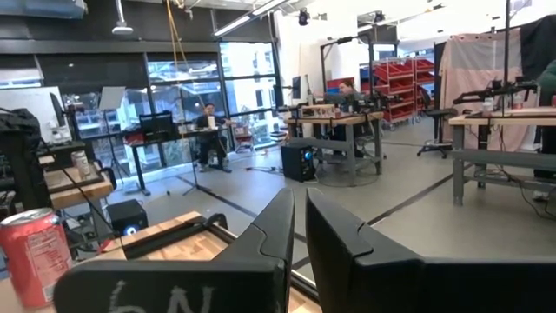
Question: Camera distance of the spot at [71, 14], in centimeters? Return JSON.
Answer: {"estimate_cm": 345}

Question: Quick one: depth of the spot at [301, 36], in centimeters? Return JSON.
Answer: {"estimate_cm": 449}

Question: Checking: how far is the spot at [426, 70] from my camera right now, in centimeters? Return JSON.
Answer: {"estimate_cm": 456}

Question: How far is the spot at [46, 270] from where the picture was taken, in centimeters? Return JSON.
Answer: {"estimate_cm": 37}

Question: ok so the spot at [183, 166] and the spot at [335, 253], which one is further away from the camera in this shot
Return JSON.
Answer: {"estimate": "spot at [183, 166]"}

